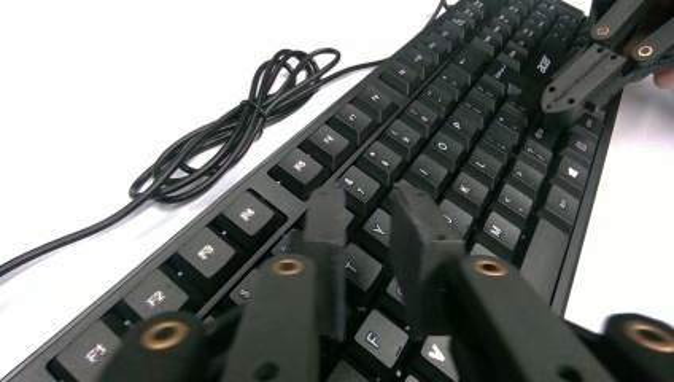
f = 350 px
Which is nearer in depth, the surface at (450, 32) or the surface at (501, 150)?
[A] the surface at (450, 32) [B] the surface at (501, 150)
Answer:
[B]
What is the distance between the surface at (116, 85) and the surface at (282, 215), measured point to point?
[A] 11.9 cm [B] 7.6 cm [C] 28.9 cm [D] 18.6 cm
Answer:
[A]
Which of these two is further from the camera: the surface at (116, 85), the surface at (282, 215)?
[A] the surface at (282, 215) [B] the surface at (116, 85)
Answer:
[B]
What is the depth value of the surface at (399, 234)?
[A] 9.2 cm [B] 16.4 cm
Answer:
[A]
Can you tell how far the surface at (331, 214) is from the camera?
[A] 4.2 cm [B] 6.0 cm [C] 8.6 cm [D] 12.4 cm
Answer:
[C]
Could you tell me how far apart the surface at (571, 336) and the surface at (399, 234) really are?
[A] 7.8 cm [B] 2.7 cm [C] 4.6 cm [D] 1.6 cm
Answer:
[C]
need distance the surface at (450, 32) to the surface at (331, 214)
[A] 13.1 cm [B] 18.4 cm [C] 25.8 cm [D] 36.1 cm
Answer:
[B]
